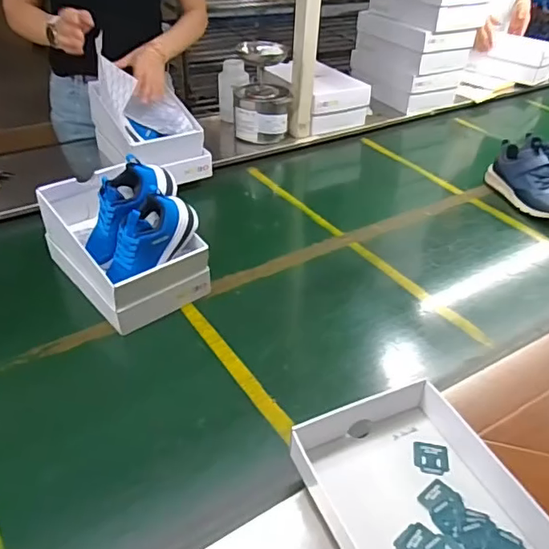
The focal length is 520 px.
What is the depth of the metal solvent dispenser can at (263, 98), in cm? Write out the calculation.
Opposite edges: (260, 41), (260, 144)
True span ≈ 25.2 cm
Span in the image = 144 − 41 = 103 px
Depth = focal length × true span / span in the image = 520 × 25.2 / 103 = 127.2 cm
